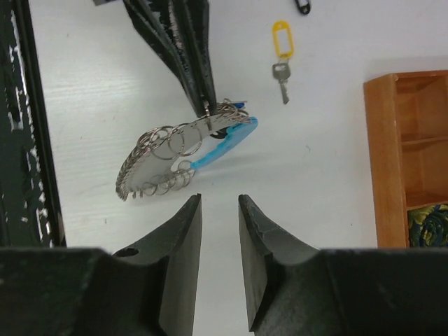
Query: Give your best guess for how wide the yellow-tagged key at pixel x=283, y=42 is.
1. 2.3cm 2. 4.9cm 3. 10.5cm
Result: 1. 2.3cm
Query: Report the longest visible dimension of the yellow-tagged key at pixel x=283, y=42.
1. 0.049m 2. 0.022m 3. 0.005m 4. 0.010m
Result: 1. 0.049m
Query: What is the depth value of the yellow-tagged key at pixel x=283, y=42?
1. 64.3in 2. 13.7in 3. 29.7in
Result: 2. 13.7in
